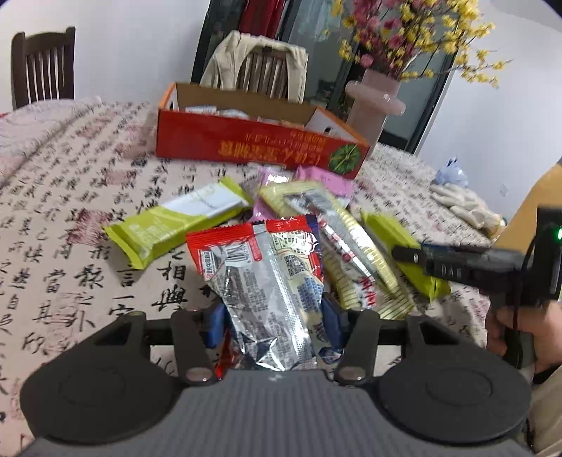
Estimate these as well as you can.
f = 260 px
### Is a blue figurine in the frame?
No

